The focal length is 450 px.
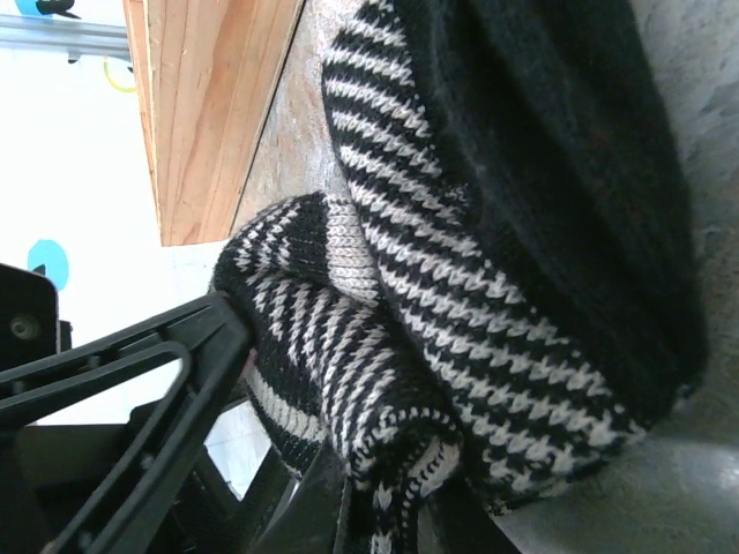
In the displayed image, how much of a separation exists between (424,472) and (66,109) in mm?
840

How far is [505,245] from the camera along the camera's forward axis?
0.070 m

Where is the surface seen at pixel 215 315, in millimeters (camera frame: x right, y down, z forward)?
(-35, 8, 100)

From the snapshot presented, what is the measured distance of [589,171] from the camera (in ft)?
0.200

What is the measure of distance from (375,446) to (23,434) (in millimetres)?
114

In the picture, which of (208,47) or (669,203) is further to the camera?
(208,47)

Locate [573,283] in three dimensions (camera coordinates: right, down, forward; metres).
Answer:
(0.028, 0.001, 0.062)

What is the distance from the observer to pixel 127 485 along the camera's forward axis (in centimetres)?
8.7

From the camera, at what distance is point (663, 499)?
0.212 ft

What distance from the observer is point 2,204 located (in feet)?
2.058

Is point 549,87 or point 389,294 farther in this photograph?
point 389,294

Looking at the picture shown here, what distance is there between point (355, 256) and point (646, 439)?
2.38 inches

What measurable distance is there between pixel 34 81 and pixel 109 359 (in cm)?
80.6

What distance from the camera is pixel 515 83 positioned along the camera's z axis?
0.066 m

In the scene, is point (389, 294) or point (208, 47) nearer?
point (389, 294)

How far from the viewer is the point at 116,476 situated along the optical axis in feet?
0.282

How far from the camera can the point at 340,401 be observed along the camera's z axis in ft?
0.259

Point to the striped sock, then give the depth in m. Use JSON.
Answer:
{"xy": [485, 289], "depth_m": 0.071}
